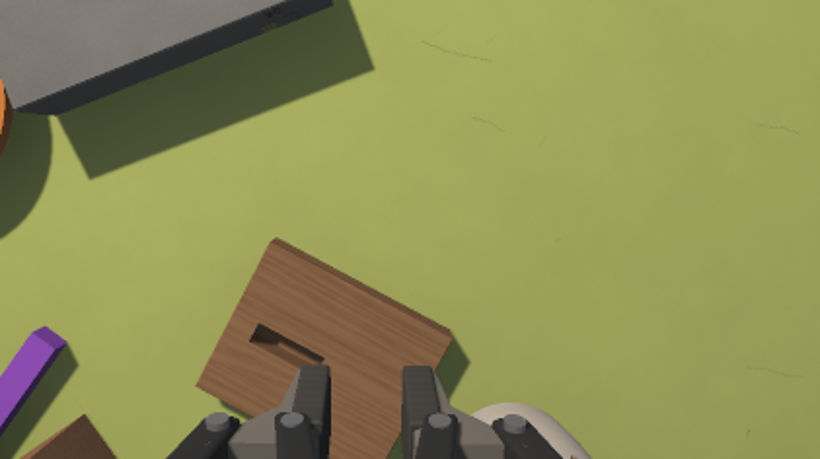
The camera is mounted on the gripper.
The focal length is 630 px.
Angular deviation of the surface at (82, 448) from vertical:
0 degrees
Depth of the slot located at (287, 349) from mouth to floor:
12 millimeters
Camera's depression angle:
83 degrees
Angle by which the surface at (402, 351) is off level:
0 degrees
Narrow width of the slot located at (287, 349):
10 millimeters
